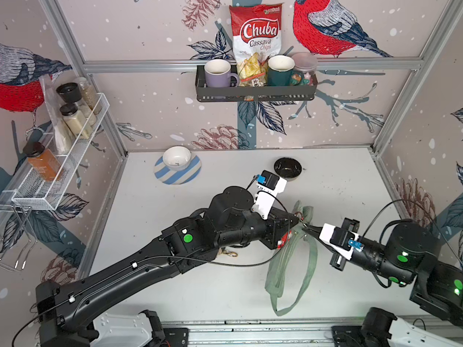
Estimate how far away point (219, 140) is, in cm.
124.2
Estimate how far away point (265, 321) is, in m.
0.802
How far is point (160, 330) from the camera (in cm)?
66.7
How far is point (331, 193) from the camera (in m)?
1.097
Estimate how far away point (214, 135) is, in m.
1.231
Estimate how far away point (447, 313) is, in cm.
42.4
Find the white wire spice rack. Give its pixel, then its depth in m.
(76, 130), 0.787 m
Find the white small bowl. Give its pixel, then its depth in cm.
(177, 157), 116.1 cm
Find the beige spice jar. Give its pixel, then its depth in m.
(76, 121), 0.772 m
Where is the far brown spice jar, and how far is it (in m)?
(93, 99), 0.880 m
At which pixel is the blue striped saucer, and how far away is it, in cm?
(166, 175), 114.0 cm
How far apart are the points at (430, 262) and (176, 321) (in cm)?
68.1
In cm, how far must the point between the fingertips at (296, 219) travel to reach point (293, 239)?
5.9
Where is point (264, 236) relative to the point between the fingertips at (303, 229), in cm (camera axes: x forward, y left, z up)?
-4.0, 9.0, -0.6
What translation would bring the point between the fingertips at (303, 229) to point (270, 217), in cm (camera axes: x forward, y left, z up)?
-5.9, 7.9, 3.5
